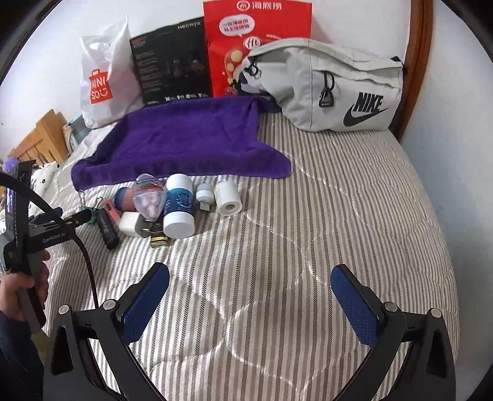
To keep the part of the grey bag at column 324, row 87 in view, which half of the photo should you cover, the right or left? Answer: left
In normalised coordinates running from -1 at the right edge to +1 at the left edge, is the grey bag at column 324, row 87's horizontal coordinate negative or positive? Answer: negative
